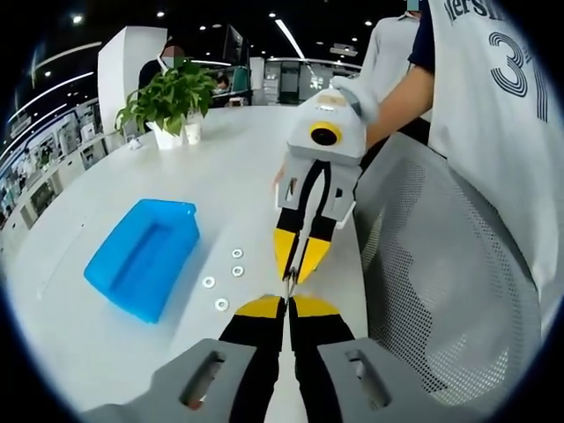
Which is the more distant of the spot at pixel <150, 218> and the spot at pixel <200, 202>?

The spot at pixel <200, 202>

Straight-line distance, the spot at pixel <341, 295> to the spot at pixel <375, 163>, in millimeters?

~252 millimetres

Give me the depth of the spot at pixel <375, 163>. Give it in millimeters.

~318 millimetres

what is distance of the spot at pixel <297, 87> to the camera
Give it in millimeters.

~4648 millimetres

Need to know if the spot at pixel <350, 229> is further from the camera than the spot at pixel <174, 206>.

Yes

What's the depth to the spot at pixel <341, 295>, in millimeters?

~193 millimetres

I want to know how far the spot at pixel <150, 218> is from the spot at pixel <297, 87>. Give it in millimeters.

~5791 millimetres

